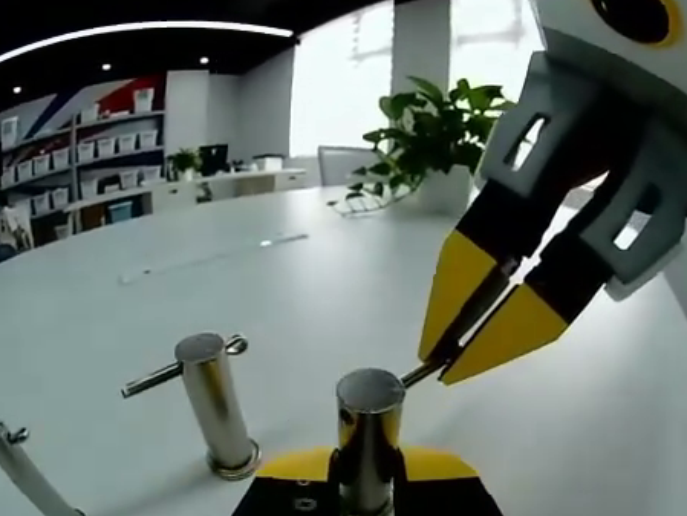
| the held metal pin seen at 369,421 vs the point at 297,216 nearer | the held metal pin seen at 369,421 |
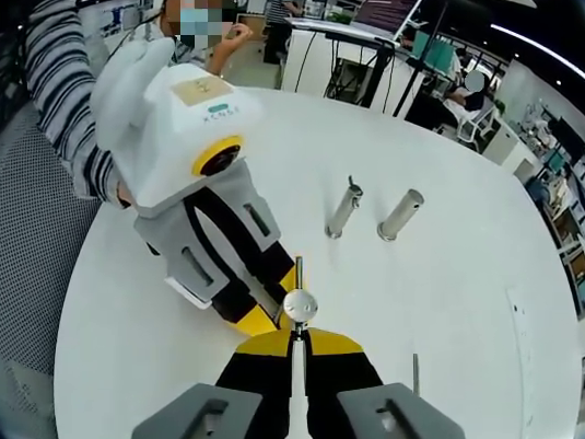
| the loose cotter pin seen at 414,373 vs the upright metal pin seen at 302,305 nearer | the upright metal pin |
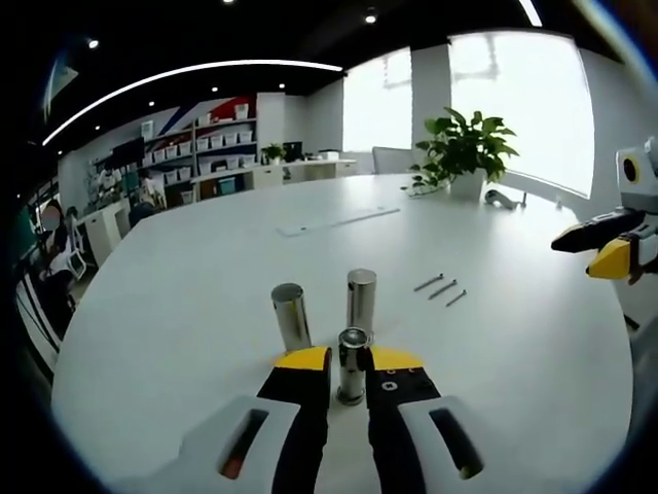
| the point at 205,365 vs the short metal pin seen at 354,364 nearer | the short metal pin seen at 354,364 |
